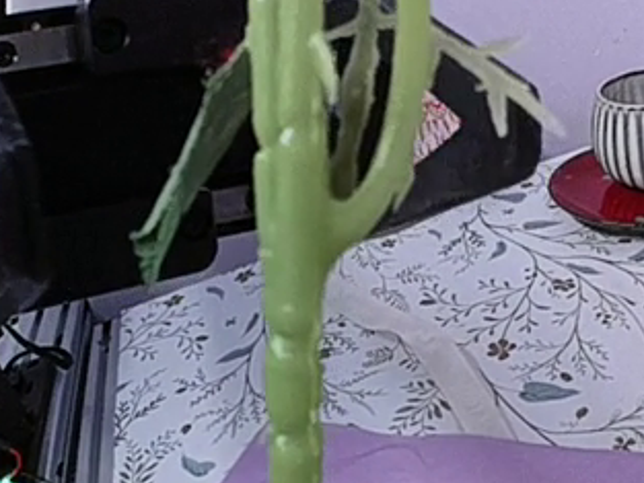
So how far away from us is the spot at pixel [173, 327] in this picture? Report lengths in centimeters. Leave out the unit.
54.1
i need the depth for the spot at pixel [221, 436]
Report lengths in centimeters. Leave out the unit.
40.4
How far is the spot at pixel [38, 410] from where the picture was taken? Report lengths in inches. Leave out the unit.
18.5
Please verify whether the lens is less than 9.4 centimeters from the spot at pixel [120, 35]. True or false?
False.
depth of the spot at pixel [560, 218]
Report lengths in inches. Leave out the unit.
20.6
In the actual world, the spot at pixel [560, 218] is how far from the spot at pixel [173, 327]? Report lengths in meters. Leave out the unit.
0.315
